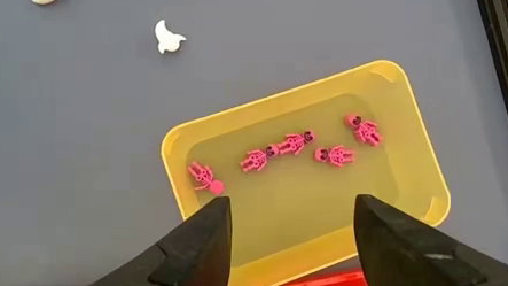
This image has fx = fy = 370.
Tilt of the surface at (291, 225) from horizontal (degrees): 0
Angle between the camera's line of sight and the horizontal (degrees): 83
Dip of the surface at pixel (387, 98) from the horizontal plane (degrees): 88
